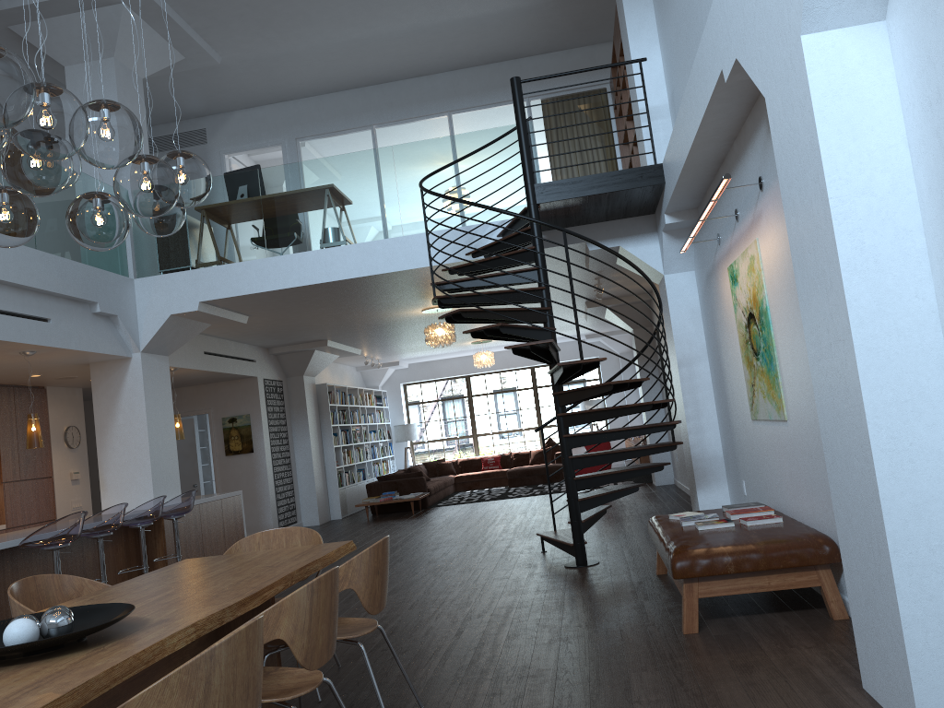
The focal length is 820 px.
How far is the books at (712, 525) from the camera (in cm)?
520.2
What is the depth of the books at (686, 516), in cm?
579.3
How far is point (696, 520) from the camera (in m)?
5.451
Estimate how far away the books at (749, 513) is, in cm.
546.9
